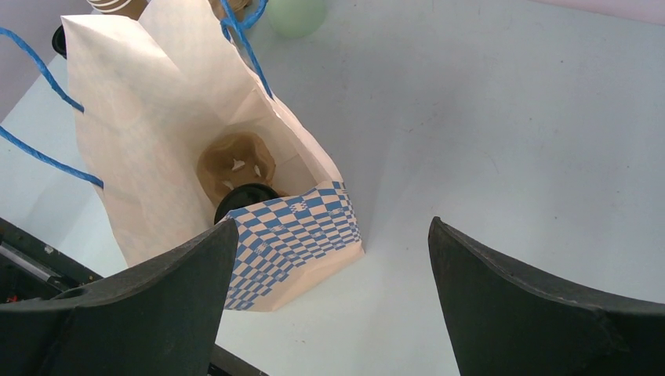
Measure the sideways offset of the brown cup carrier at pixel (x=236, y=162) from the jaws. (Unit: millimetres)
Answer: 154mm left.
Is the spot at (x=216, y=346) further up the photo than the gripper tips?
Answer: No.
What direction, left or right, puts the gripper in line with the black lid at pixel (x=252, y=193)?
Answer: Left.
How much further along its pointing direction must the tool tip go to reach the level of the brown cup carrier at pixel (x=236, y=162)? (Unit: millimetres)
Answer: 287mm.
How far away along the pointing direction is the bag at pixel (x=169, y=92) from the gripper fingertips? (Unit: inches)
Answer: 10in.
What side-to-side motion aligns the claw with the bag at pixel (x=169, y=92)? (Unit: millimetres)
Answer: 189mm left.
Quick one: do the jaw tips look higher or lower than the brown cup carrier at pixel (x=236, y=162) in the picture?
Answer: Lower.
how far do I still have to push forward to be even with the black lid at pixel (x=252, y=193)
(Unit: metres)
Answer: 0.17m.
